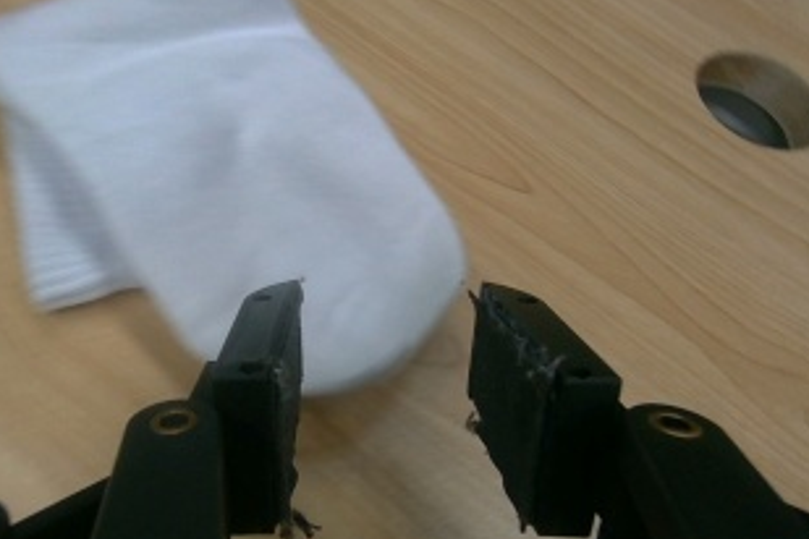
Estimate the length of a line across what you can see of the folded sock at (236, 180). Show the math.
True size ≈ 10.7 cm
Endpoints: (28, 247), (389, 132)
Size in the image = √((389 − 28)² + (247 − 132)²) = 379 px
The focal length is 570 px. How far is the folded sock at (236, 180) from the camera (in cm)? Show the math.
Depth = focal length × true size ÷ size in the image = 570 × 10.7 ÷ 379 = 16.1 cm
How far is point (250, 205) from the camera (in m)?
0.155
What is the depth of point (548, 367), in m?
0.076
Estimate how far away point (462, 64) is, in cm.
20.5
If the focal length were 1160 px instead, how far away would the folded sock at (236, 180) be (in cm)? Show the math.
Depth = focal length × true size ÷ size in the image = 1160 × 10.7 ÷ 379 = 32.7 cm
